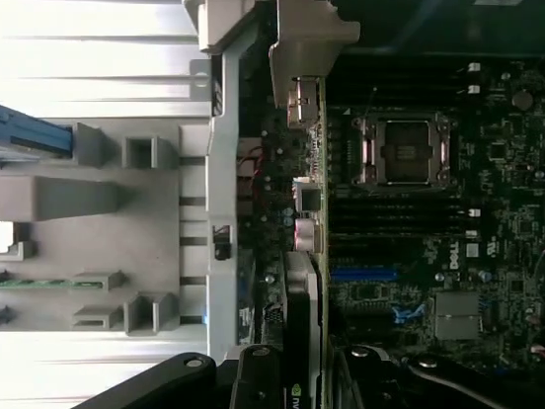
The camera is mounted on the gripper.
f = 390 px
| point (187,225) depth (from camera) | 392 mm |
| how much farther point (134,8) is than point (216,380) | 286 mm |
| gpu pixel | (305,291) |
